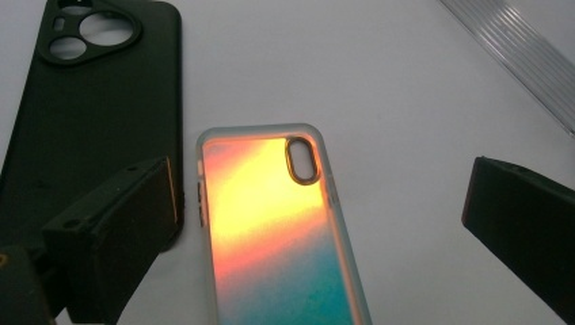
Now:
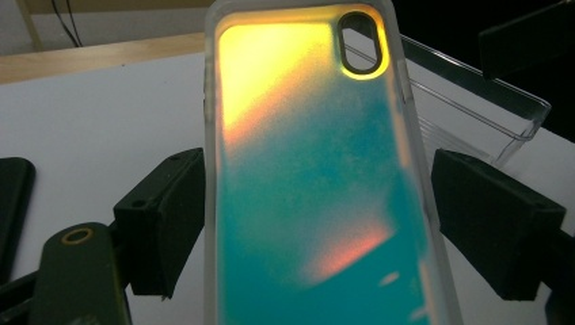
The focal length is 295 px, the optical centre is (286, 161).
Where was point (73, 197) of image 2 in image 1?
[217, 56]
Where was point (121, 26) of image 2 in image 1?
out of view
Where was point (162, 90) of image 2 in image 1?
out of view
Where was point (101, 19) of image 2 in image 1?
out of view
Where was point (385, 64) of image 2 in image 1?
moved
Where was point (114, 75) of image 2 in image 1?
out of view
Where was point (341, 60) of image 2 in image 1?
moved
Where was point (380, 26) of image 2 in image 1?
moved
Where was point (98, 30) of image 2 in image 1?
out of view
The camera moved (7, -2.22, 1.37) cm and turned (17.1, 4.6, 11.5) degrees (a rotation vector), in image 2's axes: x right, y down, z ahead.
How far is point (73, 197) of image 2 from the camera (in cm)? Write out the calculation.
Same point in image 1: (217, 56)
Lens distortion: small
Corrected for the turn = (217, 56) rotated by (-17.1, -4.6, -11.5) degrees = (185, 164)
Shift in x = 185 - 73 = 112 px
Pixels from centre = 185 - 286 = -101 px
Depth = (focal length * move right - pixels from centre * move ahead) / shift = (295 * 7 - (-101) * 1.37) / 112 = (2065 - (-138.37)) / 112 = 2203.37 / 112 = 19.7 cm
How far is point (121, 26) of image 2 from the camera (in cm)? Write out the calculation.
Same point in image 1: out of view, so can't triangulate
Depth ~ 127.7 cm
